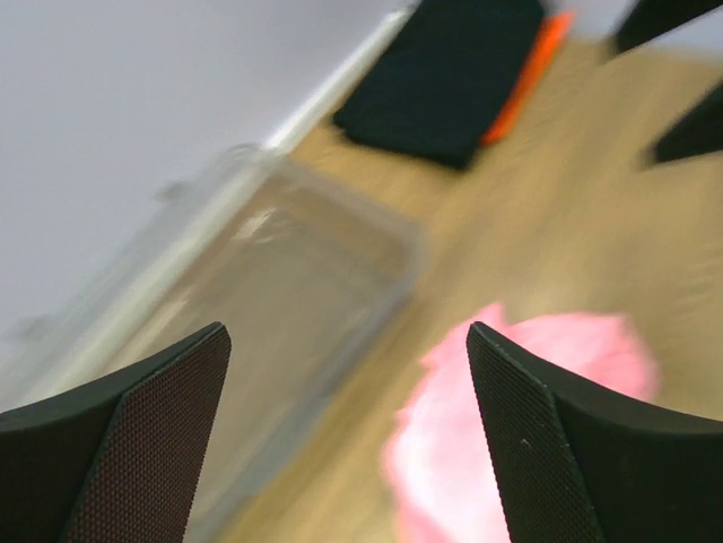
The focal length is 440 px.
How much farther from the camera is the point at (282,223) than the point at (52,119)? Roughly is fine.
=> 15 centimetres.
How far is the point at (112,257) from where the picture was taken? Roughly is fine.
=> 55 centimetres.
In this image, is the point at (164,258) over 30 centimetres away from the camera? (Y/N)
=> Y.
is the point at (382,63) behind the point at (616,35) depth-wise
(Y/N)
=> Y.
depth from camera for the point at (576,77)
Roughly is fine.
=> 56 centimetres.
Give the 3D distance separating the point at (616,35) and the point at (382,63). Roughly is fine.
=> 41 centimetres.
